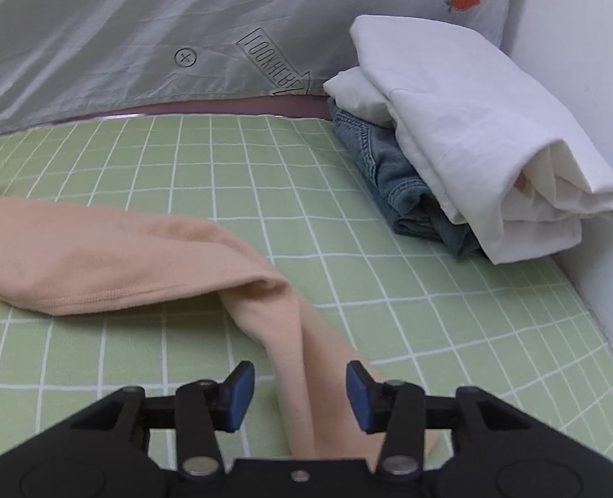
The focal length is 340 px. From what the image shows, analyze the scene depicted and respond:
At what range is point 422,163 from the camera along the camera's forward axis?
260 millimetres

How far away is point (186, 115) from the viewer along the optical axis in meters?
0.41

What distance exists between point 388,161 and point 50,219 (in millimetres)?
289

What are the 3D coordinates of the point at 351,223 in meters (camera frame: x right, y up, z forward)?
(0.039, 0.023, 0.298)

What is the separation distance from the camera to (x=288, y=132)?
0.42m

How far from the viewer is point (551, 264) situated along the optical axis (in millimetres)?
340

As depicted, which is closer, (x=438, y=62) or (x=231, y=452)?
(x=231, y=452)

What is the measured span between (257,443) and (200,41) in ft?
1.45

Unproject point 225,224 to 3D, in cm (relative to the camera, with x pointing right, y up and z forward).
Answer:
(-6.3, 2.0, 26.3)

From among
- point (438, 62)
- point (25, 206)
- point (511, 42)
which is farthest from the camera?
point (511, 42)

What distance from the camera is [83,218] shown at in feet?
0.72

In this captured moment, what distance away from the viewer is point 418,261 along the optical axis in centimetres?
28.0

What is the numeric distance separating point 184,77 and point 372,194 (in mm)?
291

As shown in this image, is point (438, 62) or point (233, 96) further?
point (233, 96)

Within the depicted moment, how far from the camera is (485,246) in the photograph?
0.716 feet

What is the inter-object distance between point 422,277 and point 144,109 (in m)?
0.40

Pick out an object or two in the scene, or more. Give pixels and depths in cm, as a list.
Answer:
- grey printed sheet (113, 35): 32.8 cm

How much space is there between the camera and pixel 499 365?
0.21 metres
